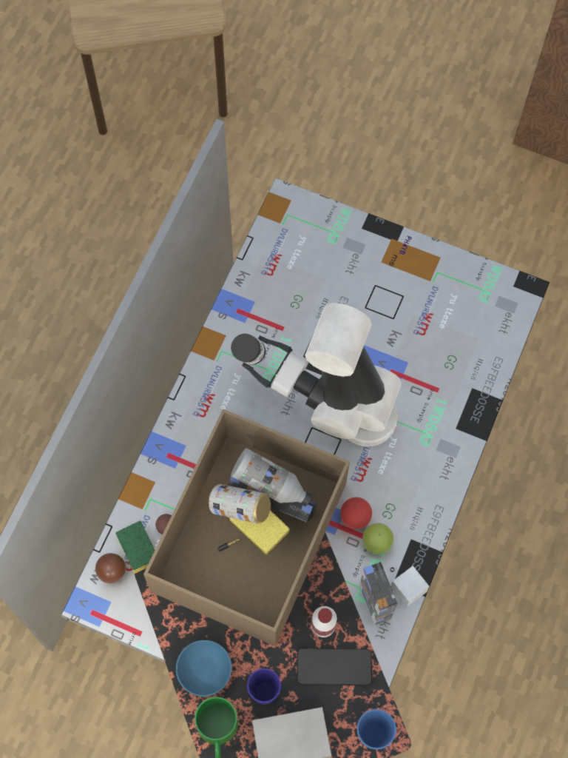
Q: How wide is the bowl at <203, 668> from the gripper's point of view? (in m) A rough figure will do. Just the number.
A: 0.1
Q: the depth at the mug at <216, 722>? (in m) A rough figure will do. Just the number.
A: 2.9
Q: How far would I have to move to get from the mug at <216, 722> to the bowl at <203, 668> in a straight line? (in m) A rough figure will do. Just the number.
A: 0.1
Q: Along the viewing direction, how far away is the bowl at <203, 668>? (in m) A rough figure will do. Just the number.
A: 2.9
